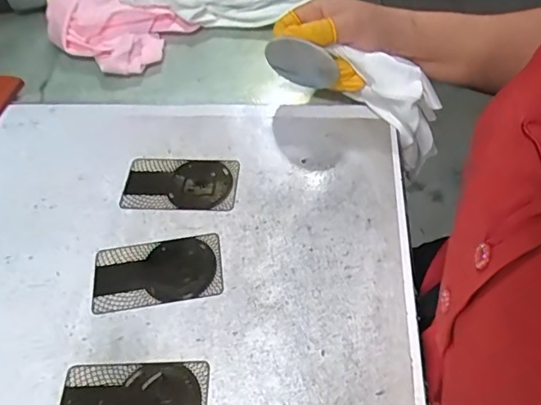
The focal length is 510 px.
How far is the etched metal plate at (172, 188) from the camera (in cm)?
38.8
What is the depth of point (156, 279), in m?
0.348
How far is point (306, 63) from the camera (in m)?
0.409
